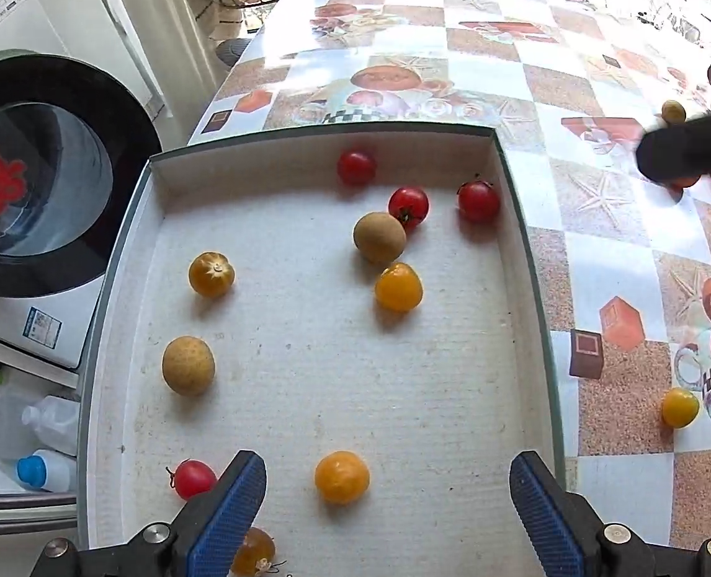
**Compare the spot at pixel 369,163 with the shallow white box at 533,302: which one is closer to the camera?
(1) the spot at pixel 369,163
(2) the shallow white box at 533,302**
2

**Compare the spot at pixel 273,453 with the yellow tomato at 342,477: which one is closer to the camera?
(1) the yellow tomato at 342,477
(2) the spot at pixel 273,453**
1

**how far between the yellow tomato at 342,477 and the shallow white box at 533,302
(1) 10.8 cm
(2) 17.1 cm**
1

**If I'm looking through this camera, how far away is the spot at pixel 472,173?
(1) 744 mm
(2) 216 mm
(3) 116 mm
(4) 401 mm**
2

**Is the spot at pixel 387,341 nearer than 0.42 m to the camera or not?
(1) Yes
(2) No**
1

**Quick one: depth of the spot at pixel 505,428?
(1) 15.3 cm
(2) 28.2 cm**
1

